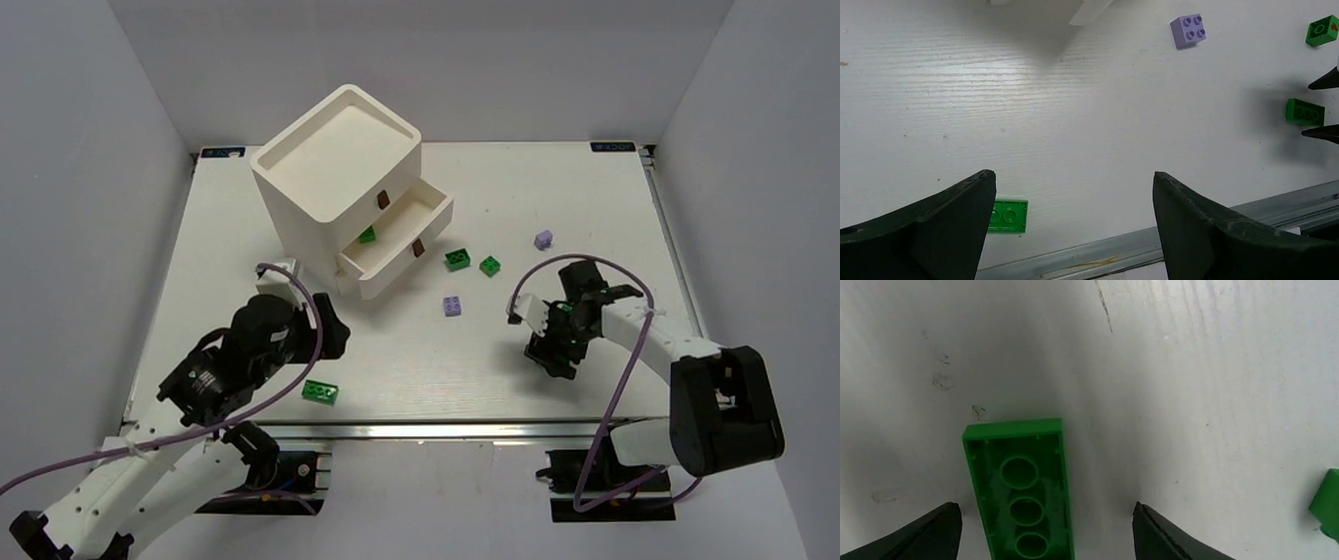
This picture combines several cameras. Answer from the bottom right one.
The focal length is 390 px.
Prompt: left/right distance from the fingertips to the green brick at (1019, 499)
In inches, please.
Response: left by 0.4

